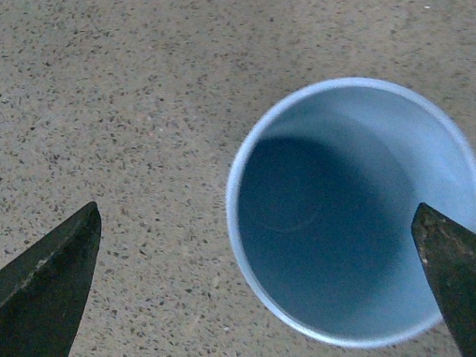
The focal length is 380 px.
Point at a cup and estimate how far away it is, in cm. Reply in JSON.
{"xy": [333, 173], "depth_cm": 20.7}
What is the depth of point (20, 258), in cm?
7.6
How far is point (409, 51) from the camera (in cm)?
22.2
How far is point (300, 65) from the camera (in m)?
0.218
